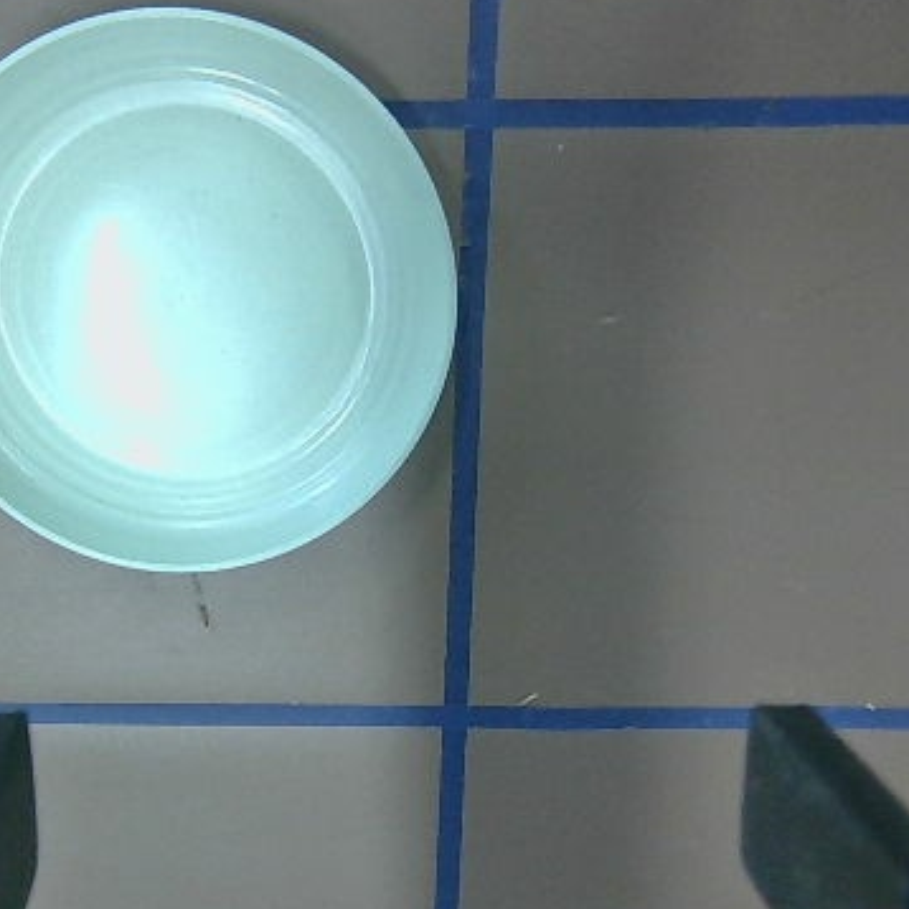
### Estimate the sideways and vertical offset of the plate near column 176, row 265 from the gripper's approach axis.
6.4 centimeters left, 4.6 centimeters up

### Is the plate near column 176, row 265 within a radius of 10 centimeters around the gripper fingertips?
No

